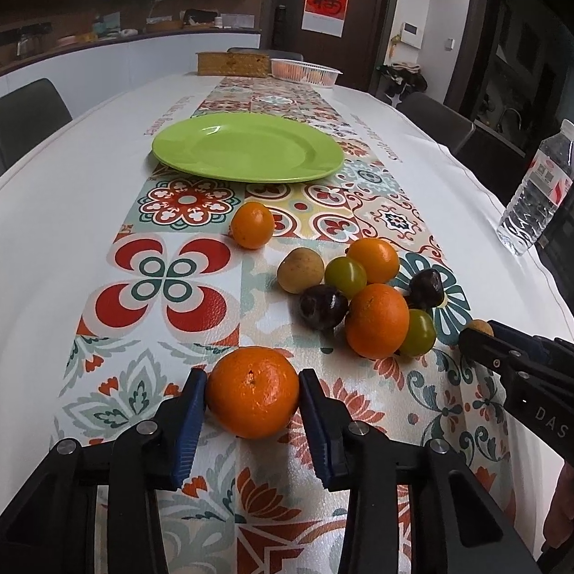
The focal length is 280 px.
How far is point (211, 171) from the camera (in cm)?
23.0
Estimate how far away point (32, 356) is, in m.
0.13
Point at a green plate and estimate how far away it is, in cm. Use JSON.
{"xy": [228, 147], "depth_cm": 29.0}
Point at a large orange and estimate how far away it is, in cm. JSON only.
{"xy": [251, 392], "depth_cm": 10.0}
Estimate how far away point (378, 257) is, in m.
0.17
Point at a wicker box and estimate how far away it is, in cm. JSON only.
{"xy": [244, 65], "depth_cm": 70.6}
